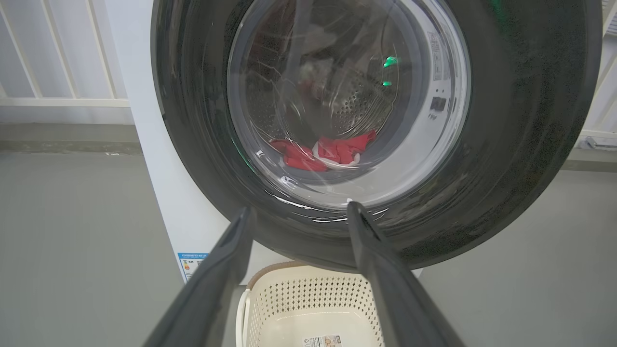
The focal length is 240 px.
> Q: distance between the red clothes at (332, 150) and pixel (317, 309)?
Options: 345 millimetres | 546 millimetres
345 millimetres
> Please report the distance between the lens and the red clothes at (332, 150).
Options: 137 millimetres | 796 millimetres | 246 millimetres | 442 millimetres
442 millimetres
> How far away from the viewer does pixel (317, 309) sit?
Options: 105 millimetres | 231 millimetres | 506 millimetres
506 millimetres
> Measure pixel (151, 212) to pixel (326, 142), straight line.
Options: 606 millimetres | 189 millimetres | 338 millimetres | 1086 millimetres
606 millimetres
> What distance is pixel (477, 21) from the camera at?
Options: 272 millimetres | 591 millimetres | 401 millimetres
272 millimetres
